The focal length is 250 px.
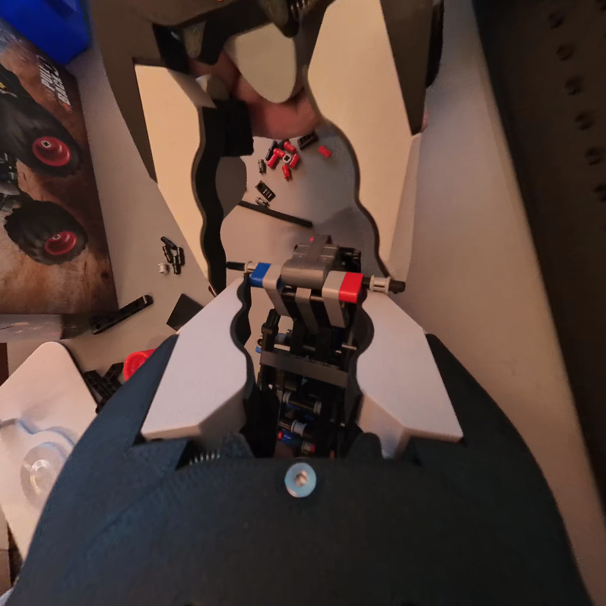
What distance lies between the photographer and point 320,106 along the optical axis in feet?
0.276

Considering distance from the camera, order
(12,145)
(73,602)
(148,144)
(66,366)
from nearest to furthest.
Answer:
1. (73,602)
2. (148,144)
3. (12,145)
4. (66,366)

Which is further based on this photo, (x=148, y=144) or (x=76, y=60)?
(x=76, y=60)

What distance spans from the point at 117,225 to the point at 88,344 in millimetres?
121

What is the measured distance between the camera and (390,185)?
0.090 m

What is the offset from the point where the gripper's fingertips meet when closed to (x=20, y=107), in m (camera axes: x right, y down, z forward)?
(-0.232, -0.145, 0.058)

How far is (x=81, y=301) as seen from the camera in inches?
8.43

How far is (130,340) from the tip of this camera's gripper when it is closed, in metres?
0.193

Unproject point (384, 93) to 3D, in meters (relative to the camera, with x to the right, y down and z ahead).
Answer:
(0.025, -0.064, 0.078)

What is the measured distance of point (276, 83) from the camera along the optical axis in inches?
3.99

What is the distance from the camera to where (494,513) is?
0.157 ft

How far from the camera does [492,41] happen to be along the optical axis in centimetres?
16.9

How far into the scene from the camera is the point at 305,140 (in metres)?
0.204

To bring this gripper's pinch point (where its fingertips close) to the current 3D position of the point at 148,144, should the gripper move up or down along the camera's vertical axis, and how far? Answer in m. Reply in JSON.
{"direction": "up", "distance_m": 0.051}

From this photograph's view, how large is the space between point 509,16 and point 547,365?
0.221 m

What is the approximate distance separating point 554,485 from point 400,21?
0.246m

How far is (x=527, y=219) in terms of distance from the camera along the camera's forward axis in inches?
6.60

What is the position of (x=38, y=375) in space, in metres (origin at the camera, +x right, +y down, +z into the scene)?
(-0.273, 0.075, 0.262)

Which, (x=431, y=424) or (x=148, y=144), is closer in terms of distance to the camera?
(x=431, y=424)

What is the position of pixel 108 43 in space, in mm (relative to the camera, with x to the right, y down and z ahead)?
(-69, -92, 91)

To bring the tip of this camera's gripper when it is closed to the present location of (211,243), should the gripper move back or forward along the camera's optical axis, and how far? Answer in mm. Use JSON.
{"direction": "back", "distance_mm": 22}

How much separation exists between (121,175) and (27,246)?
0.359ft

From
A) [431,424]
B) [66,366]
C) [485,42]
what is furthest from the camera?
[66,366]

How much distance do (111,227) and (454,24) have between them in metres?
0.331

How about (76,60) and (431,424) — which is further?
(76,60)

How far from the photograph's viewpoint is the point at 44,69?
0.237 meters

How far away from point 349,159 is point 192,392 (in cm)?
19.9
